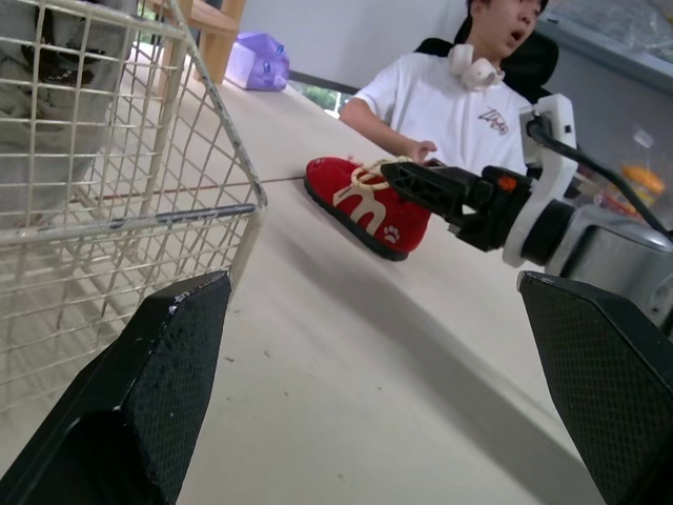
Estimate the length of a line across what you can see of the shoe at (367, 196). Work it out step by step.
True size ≈ 12.5 cm
Edges: (324, 158), (420, 242)
Apparent size = sqrt((420 - 324)^2 + (242 - 158)^2) = 128 px
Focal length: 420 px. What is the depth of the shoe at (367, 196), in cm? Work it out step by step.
Depth = focal length * true size / apparent size = 420 * 12.5 / 128 = 41.0 cm
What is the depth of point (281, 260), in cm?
30.7
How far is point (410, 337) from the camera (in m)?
0.299
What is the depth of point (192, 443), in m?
0.076
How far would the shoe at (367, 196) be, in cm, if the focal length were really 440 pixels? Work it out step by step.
Depth = focal length * true size / apparent size = 440 * 12.5 / 128 = 43.0 cm
